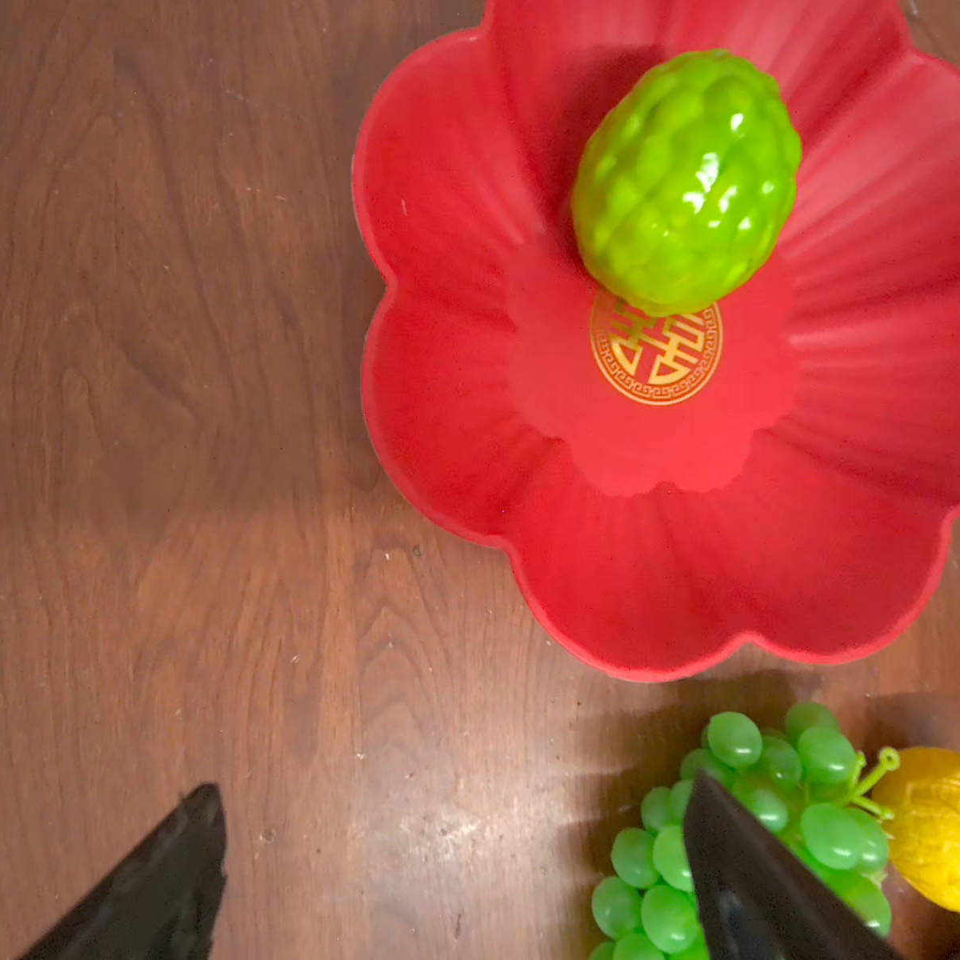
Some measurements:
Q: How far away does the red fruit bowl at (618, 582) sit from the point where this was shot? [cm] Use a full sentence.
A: In camera coordinates, the red fruit bowl at (618, 582) has a depth of 19.8cm.
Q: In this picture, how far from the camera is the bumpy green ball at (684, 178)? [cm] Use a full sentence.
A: The depth of the bumpy green ball at (684, 178) is 17.0cm.
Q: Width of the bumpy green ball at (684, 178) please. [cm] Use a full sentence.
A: The real width of the bumpy green ball at (684, 178) is roughly 7.1cm.
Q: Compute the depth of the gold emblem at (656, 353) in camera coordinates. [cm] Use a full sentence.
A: The z-distance from the camera to the gold emblem at (656, 353) is 22.9cm.
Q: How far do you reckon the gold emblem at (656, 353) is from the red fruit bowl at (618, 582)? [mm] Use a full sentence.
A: The real-world distance between the gold emblem at (656, 353) and the red fruit bowl at (618, 582) is approximately 95mm.
